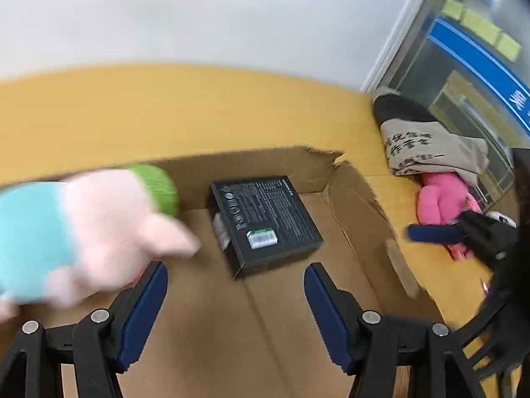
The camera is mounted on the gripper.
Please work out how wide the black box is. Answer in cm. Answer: 10.1
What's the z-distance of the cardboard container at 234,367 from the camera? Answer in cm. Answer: 19.8
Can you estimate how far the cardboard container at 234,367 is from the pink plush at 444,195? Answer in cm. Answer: 49.4
